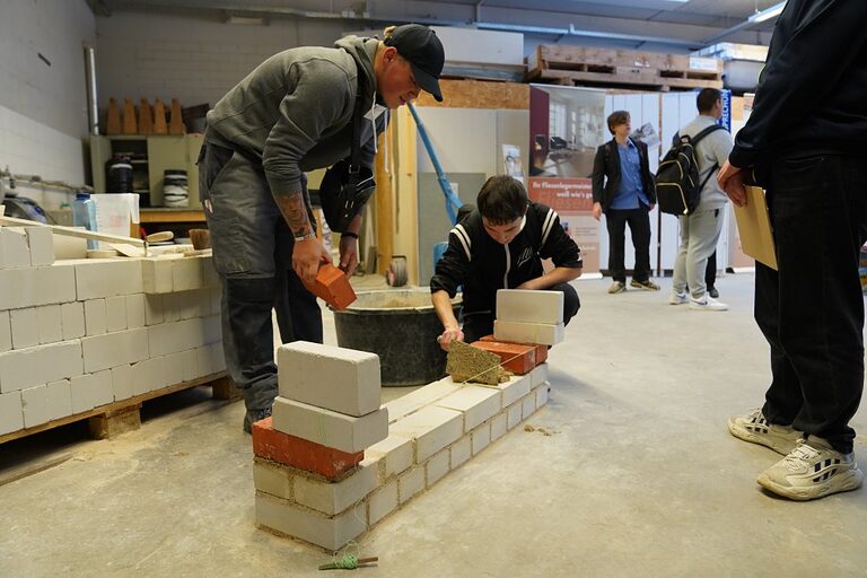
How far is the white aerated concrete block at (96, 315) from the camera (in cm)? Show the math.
Endpoints: (94, 299), (96, 335)
True size ≈ 11.5 cm
Size in pixels = sqrt((96 - 94)^2 + (335 - 299)^2) = 36 px
Focal length ≈ 610 px
Distance = focal length * true size / size in pixels = 610 * 11.5 / 36 = 194.9 cm
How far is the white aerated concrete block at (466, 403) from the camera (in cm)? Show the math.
Endpoints: (435, 403), (501, 393)
True size ≈ 20.6 cm
Size in pixels = sqrt((501 - 435)^2 + (403 - 393)^2) = 67 px
Distance = focal length * true size / size in pixels = 610 * 20.6 / 67 = 187.6 cm
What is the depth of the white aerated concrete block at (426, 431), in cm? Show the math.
Endpoints: (389, 432), (463, 417)
True size ≈ 20.8 cm
Size in pixels = sqrt((463 - 389)^2 + (432 - 417)^2) = 76 px
Distance = focal length * true size / size in pixels = 610 * 20.8 / 76 = 166.9 cm
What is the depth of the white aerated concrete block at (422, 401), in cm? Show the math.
Endpoints: (388, 419), (459, 383)
True size ≈ 24.7 cm
Size in pixels = sqrt((459 - 388)^2 + (419 - 383)^2) = 80 px
Distance = focal length * true size / size in pixels = 610 * 24.7 / 80 = 188.3 cm
